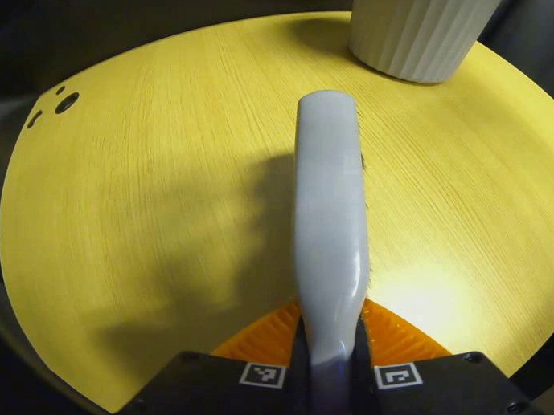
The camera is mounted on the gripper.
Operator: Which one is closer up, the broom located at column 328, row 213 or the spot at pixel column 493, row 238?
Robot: the broom located at column 328, row 213
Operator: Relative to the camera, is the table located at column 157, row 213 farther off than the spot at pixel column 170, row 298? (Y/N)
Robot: Y
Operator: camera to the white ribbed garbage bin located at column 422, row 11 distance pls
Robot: 12.9 cm
